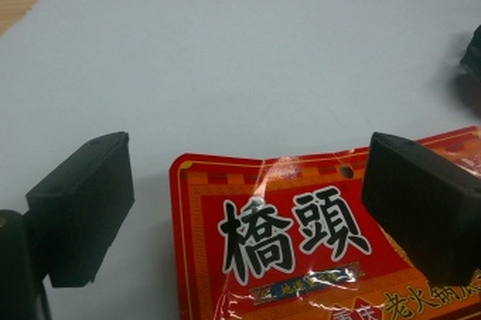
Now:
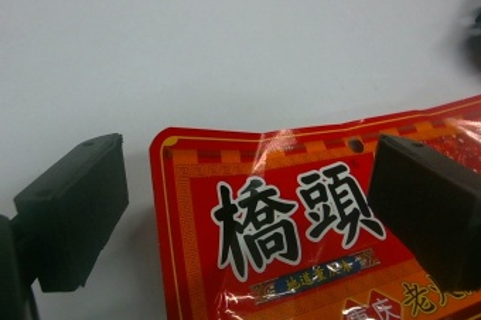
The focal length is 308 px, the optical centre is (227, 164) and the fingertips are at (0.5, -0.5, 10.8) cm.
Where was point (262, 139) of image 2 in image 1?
[263, 165]
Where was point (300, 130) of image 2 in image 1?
[297, 158]
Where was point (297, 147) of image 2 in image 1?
[294, 173]
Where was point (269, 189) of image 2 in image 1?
[268, 207]
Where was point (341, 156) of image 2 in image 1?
[333, 181]
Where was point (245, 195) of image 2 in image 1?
[247, 212]
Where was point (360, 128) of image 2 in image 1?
[350, 156]
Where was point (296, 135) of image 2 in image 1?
[293, 162]
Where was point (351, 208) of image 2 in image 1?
[340, 226]
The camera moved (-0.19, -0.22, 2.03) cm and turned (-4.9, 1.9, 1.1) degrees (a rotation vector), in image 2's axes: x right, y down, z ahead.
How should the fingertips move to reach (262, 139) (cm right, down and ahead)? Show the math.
Same point in image 1: (263, 165)
Lens distortion: small
With the camera's turn undone = (263, 165) rotated by (4.9, -1.9, -1.1) degrees = (253, 138)
Disparity in x = 253 - 262 = -9 px, too small to triangulate
Estimated depth ≈ 12.1 cm
Right of the camera = (x - centre x) * depth / focal length = (262 - 227) * 12.1 / 308 = 1.4 cm
Down from the camera = (y - centre y) * depth / focal length = (139 - 164) * 12.1 / 308 = -1.0 cm
From the fingertips = (right, down, depth) - fingertips = (1.4, -1.0, 12.1) - (0.5, -0.5, 10.8) = (0.9, -0.5, 1.3) cm
Between the fingers? maybe
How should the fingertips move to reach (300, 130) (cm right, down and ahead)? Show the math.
Same point in image 1: (297, 158)
Lens distortion: small
With the camera's turn undone = (297, 158) rotated by (4.9, -1.9, -1.1) degrees = (286, 130)
Disparity in x = 286 - 300 = -14 px
Pixels from centre = 286 - 227 = 59 px
Depth = (focal length * move right - pixels from centre * move ahead) / disparity = (308 * (-0.19) - 59 * 2.03) / (-14) = (-58.52 - 119.77) / (-14) = -178.29 / (-14) = 12.7 cm
Right of the camera = (x - centre x) * depth / focal length = (300 - 227) * 12.7 / 308 = 3.0 cm
Down from the camera = (y - centre y) * depth / focal length = (130 - 164) * 12.7 / 308 = -1.4 cm
From the fingertips = (right, down, depth) - fingertips = (3.0, -1.4, 12.7) - (0.5, -0.5, 10.8) = (2.5, -0.9, 1.9) cm
Between the fingers? no
